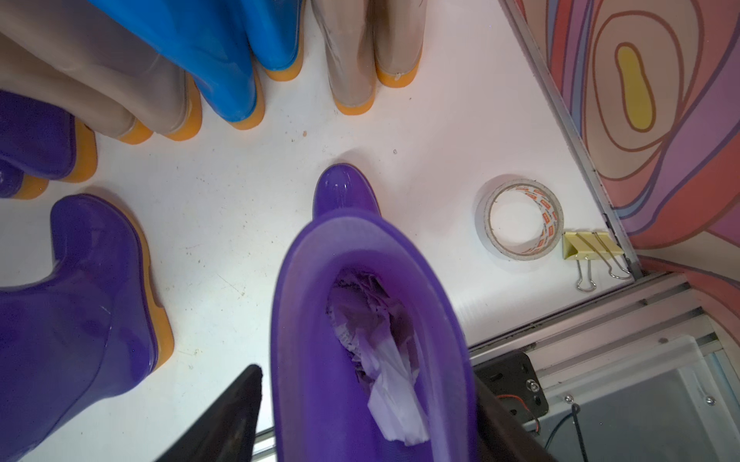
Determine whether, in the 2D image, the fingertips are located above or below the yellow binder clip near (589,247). Below.
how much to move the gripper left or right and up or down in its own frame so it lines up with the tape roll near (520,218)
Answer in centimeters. 20.7 centimetres to the right, 4.6 centimetres down.
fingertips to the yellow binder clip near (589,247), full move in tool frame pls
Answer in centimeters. 27.0 centimetres to the right, 6.4 centimetres down, 20.3 centimetres forward.
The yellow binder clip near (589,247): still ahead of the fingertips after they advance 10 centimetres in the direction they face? Yes.
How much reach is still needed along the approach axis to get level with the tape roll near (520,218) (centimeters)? 24.2 centimetres.
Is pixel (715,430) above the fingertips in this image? No.
